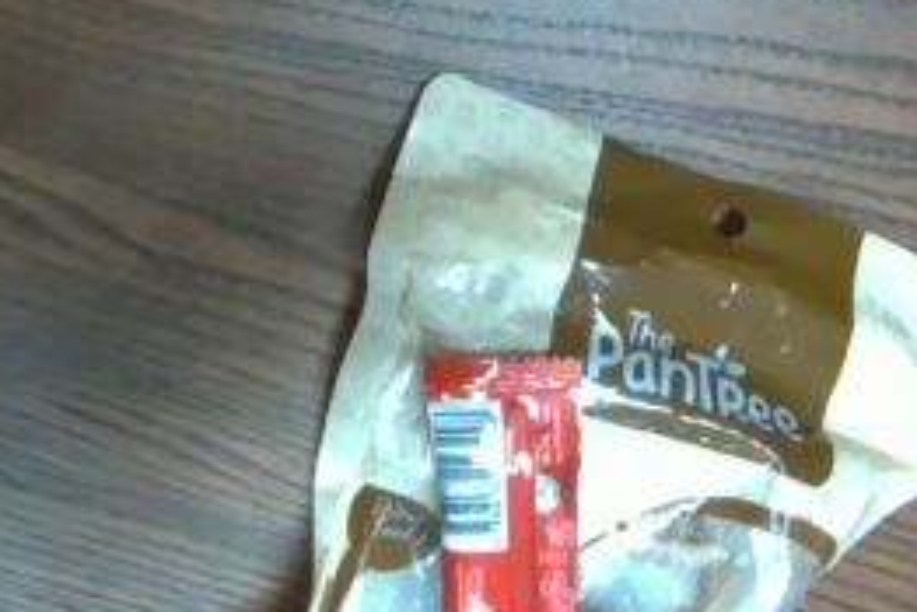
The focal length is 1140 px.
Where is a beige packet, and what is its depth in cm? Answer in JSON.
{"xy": [775, 337], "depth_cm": 25.8}
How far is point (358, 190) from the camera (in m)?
0.268
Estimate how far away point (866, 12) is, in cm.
26.8
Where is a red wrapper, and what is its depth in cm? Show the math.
Location: (505, 400)
Edge pixels: (446, 571), (575, 571)
Size in pixels = 575 − 446 = 129 px
Physical size ≈ 2.8 cm
Depth = focal length × physical size ÷ size in pixels = 1140 × 2.8 ÷ 129 = 24.7 cm
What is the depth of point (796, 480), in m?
0.247
